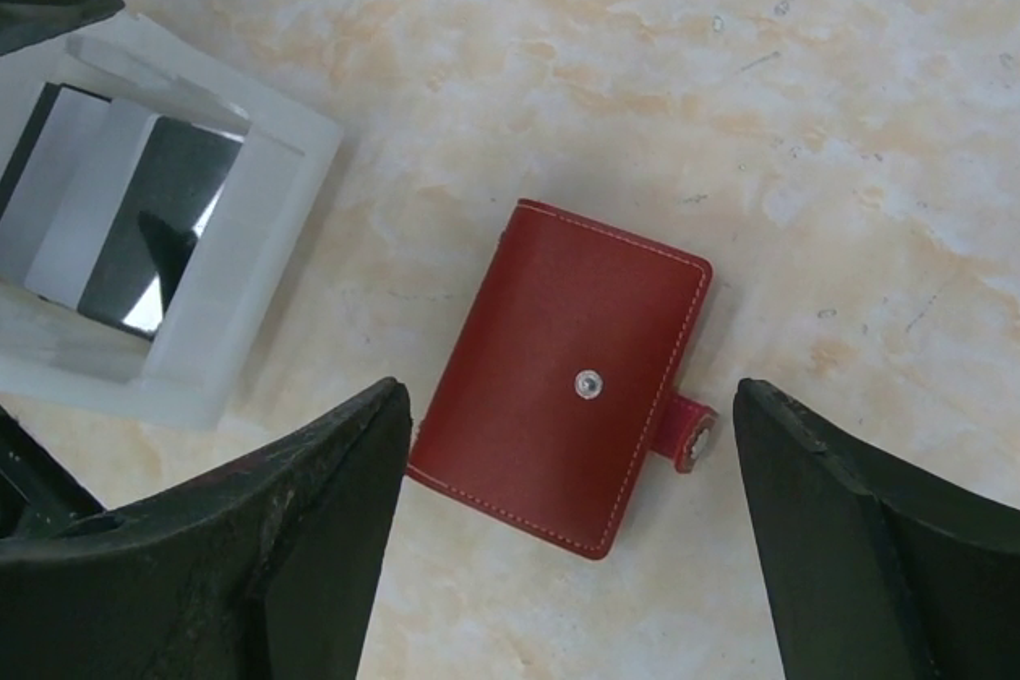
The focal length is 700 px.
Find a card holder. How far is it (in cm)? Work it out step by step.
Location: (547, 323)
Opposite edges: (524, 530), (649, 241)
Apparent span = √((649 - 524)² + (530 - 241)²) = 315 px
Physical span ≈ 10.3 cm
Distance = focal length · physical span / apparent span = 700 · 10.3 / 315 = 22.9 cm
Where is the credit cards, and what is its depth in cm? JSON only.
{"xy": [101, 218], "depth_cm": 27.9}
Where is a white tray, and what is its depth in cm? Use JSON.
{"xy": [279, 211], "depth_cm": 25.1}
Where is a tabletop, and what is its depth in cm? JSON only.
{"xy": [962, 145], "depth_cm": 23.9}
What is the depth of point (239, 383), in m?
0.277
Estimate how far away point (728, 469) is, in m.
0.236
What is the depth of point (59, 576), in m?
0.050
